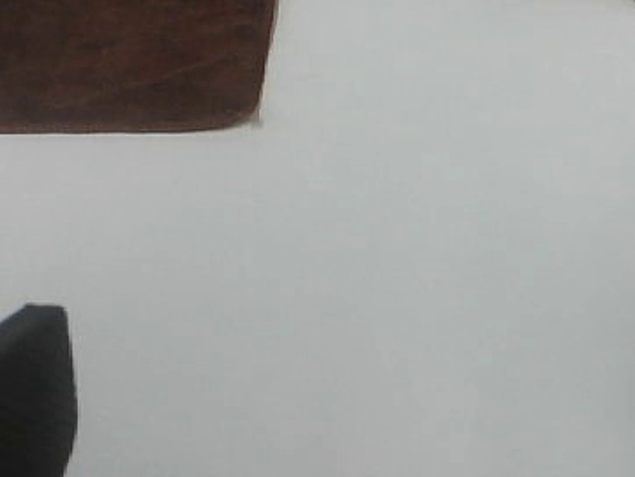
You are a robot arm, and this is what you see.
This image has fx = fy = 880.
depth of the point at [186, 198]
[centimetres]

Somewhere near 42.3 centimetres.

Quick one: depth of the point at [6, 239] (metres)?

Estimated at 0.420 metres.

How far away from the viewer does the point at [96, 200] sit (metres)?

Its depth is about 0.427 metres.

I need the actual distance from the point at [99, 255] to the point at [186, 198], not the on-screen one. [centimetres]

Looks like 4.6 centimetres.

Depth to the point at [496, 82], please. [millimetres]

The point at [496, 82] sits about 440 millimetres away.

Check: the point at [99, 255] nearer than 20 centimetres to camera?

No

